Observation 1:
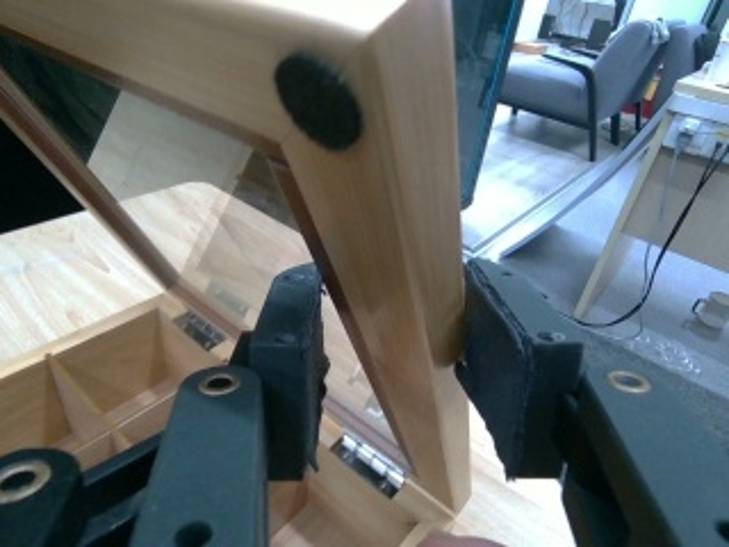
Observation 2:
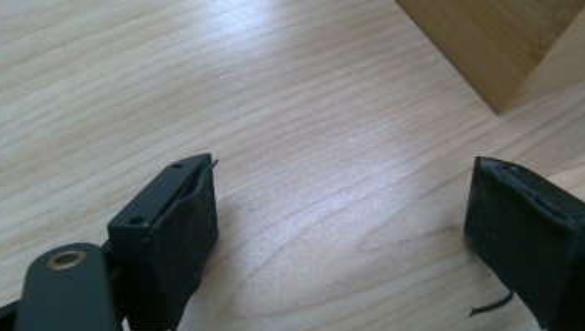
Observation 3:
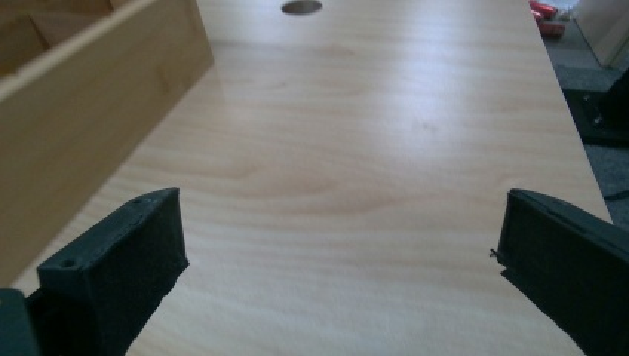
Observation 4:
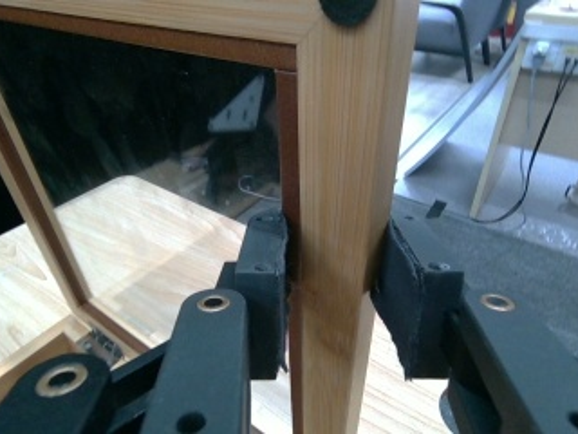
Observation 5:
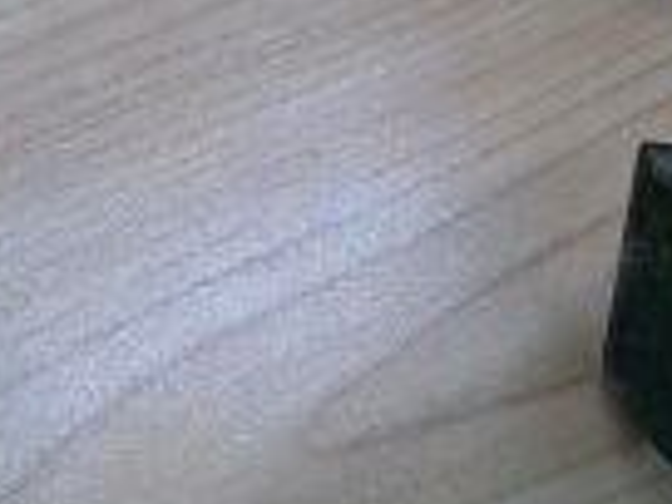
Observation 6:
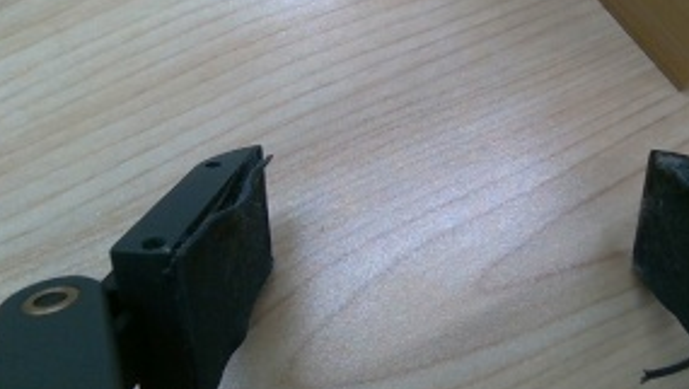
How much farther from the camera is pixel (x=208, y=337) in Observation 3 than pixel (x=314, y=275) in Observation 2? 0.05 m
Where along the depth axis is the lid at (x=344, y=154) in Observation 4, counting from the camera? 0.08 m
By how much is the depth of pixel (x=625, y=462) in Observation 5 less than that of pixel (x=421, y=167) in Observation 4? 1.78 m
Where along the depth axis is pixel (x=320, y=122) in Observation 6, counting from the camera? 0.12 m
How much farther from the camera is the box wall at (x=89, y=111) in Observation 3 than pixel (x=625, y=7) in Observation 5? 0.06 m
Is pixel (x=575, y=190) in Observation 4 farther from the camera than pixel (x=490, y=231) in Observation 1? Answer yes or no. no
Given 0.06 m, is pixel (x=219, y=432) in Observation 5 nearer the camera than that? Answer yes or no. no
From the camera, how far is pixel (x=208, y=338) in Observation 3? 0.14 m
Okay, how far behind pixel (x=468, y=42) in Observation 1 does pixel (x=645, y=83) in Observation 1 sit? 1.49 m
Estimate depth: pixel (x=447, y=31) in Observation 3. 0.32 m
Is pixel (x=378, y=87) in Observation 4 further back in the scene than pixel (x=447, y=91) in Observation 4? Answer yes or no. no
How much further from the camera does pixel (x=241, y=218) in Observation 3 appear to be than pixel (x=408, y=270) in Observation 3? 0.03 m
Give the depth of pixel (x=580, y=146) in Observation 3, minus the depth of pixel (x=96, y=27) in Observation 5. 0.09 m
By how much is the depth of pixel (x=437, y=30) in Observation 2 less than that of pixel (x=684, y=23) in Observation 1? 2.76 m
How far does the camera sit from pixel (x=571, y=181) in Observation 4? 1.72 m
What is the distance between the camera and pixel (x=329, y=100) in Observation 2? 0.13 m
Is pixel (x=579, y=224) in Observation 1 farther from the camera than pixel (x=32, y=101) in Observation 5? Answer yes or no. yes
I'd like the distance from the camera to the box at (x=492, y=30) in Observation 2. 0.11 m
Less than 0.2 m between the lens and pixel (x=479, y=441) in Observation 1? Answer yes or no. no
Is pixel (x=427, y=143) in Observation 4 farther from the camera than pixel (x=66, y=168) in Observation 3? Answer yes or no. yes
